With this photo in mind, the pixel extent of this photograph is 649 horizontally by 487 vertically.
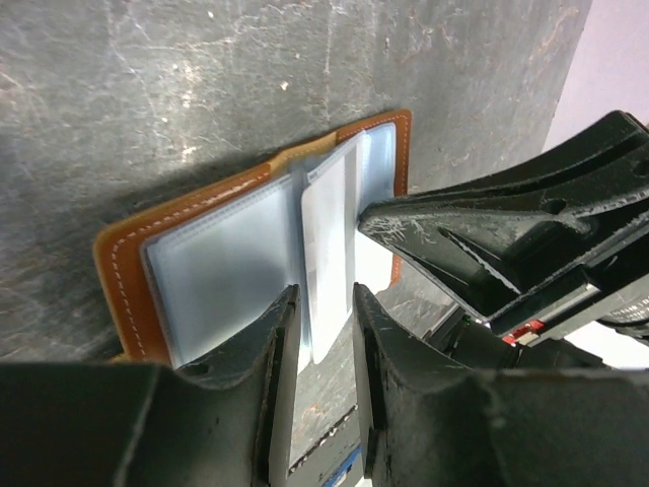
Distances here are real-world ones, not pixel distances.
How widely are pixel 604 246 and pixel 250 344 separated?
149mm

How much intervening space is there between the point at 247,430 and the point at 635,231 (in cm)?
16.8

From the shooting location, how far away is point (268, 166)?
0.429 feet

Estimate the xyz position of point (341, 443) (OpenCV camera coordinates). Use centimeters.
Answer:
(0.8, 15.1, 29.9)

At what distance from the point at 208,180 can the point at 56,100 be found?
4.4cm

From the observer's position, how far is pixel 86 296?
3.97 inches

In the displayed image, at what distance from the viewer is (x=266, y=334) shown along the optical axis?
0.315ft

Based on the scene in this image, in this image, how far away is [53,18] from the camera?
76 millimetres

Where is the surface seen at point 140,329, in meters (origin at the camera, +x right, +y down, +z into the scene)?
(-0.052, 0.023, 0.108)

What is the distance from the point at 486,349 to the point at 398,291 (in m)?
0.208

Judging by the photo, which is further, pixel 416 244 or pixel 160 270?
pixel 416 244

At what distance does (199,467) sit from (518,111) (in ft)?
1.438

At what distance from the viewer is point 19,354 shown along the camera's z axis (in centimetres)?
9.2

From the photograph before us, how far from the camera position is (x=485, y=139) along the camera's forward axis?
33.8 centimetres

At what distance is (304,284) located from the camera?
164 millimetres

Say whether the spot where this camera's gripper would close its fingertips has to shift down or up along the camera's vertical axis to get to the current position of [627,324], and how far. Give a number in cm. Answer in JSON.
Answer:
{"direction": "down", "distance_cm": 1.9}

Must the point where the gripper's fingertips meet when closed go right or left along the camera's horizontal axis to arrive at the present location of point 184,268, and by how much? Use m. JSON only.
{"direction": "left", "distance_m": 0.039}

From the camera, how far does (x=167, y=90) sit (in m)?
0.100

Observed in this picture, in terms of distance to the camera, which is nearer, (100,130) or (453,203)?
(100,130)

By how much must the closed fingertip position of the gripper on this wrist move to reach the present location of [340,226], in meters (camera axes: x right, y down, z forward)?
(0.006, -0.027, 0.024)

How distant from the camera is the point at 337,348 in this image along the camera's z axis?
0.237 m

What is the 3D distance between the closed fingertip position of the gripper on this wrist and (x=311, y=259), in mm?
17

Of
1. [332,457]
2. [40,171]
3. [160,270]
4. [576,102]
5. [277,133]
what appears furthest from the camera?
[576,102]

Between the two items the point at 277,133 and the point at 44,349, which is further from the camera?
the point at 277,133

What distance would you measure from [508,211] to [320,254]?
0.080 m

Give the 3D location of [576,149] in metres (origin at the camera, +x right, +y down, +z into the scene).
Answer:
(0.106, -0.041, 0.170)

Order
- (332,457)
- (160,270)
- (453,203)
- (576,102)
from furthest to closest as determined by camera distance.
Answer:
(576,102) > (332,457) > (453,203) > (160,270)
